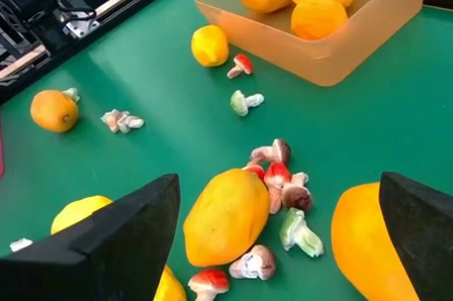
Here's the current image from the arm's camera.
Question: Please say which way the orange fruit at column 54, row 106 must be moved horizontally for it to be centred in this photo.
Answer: right

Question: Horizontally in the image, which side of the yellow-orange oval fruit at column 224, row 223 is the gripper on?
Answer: right

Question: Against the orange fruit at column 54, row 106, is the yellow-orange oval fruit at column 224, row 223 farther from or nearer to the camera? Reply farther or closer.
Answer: closer

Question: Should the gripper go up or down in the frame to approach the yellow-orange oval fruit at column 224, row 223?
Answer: down

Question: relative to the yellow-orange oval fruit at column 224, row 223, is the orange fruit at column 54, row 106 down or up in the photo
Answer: up

